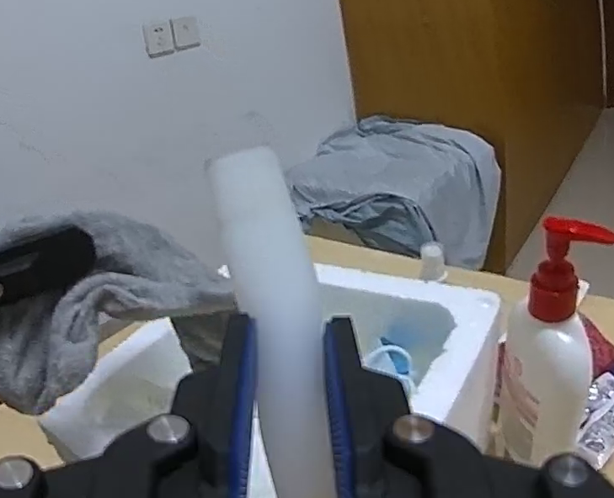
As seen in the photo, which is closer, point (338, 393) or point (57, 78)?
point (338, 393)

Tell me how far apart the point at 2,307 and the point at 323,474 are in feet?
0.39

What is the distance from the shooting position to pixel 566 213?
216.6 centimetres

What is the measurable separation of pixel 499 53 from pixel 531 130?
18.81 inches

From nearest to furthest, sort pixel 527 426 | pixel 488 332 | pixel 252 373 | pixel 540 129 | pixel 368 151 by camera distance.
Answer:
pixel 252 373
pixel 488 332
pixel 527 426
pixel 368 151
pixel 540 129

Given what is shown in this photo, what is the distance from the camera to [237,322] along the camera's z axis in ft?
0.38

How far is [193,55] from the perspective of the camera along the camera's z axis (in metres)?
1.31

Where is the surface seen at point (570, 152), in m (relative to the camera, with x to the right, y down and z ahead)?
(1.428, -0.489, 2.497)

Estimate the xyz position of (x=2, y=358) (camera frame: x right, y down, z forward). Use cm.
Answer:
(-10.2, 3.9, 15.0)

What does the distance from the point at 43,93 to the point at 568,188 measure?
236.7cm

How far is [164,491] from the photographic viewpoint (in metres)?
0.07

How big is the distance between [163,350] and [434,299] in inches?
5.88

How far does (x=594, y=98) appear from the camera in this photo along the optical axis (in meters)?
3.00

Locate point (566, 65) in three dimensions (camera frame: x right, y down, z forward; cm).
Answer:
(131.6, -89.0, 224.1)

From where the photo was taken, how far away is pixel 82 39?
1.06 m

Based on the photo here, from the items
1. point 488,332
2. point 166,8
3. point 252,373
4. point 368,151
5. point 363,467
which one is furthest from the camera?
point 368,151

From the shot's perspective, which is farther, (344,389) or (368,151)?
(368,151)

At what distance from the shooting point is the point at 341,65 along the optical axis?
179.8cm

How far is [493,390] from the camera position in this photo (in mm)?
272

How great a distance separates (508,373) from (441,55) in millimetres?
1526

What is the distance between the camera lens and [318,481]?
11.0 centimetres

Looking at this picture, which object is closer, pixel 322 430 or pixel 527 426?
pixel 322 430

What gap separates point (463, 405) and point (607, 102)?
13.415 feet
